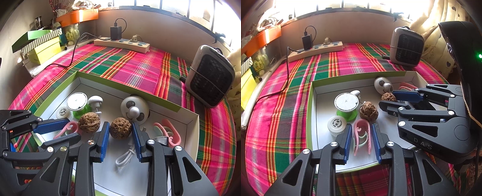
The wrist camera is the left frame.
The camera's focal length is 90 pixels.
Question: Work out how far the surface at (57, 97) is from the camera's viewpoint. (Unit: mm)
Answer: 147 millimeters, roughly.

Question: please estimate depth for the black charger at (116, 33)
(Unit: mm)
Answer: About 319 millimeters from the camera.

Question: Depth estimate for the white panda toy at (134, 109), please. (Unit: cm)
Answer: Its depth is about 13 centimeters.

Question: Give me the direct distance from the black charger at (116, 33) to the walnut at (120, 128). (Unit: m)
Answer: Somewhere around 0.39 meters.

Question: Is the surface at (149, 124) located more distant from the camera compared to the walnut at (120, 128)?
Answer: Yes

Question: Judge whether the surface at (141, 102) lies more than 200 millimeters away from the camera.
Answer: No

